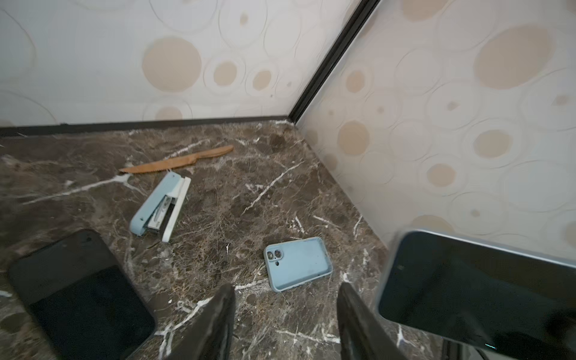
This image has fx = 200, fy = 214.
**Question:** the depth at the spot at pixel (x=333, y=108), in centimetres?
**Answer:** The depth is 66.4 cm.

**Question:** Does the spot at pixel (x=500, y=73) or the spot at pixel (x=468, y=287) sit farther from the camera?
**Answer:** The spot at pixel (x=500, y=73) sits farther back.

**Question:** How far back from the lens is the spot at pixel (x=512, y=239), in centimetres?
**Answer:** The camera is 45.9 cm from the spot at pixel (x=512, y=239).

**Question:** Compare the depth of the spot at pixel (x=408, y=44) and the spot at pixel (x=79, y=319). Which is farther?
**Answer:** The spot at pixel (x=408, y=44) is farther.

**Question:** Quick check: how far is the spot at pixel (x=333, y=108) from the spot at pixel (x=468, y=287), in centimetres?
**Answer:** It comes to 60.7 cm.

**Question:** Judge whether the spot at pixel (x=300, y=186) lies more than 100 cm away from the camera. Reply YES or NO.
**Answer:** NO.

